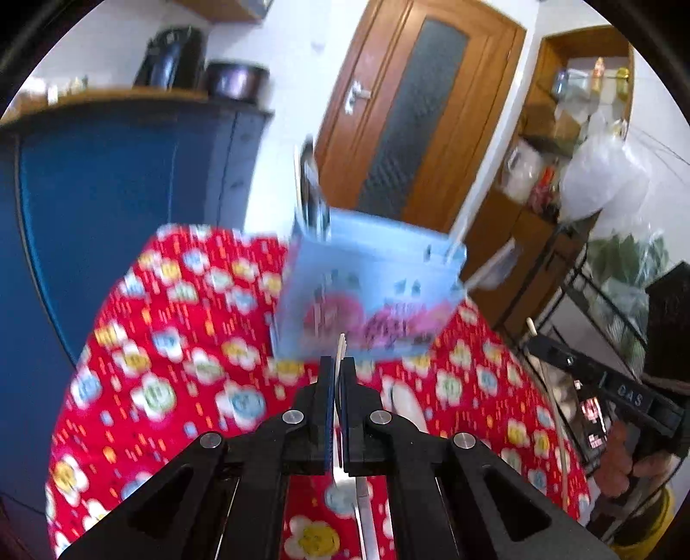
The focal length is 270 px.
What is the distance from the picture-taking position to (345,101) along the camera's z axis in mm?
1069

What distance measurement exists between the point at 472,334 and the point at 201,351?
38.8 cm

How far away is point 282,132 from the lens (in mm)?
1174

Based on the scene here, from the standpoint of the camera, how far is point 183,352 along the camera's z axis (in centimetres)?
22.1

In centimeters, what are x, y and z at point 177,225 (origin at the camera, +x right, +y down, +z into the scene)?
(-51.4, -22.2, 71.4)

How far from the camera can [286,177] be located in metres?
1.324

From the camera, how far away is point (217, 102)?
59.2 cm

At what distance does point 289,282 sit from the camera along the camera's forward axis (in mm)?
213

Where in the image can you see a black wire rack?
(610, 304)

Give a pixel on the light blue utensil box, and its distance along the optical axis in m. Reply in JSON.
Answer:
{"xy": [367, 293], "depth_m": 0.216}

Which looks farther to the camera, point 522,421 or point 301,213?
point 522,421

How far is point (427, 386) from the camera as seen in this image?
27.0 centimetres

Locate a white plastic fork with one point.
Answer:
[342, 344]

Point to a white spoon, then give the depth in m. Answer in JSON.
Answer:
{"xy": [400, 400], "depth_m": 0.243}

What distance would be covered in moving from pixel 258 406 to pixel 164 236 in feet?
1.093

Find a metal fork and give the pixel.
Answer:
[367, 517]

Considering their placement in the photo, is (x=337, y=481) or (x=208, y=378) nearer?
(x=337, y=481)

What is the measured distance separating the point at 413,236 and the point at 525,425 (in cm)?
27.8

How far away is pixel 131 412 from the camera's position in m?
0.145

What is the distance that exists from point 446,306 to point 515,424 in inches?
7.23

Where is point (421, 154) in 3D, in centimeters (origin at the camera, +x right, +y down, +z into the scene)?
(42.9, -74.3, 122.4)

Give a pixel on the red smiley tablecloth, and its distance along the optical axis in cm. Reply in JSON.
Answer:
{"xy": [181, 366], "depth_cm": 20.3}

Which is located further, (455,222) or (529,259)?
(455,222)
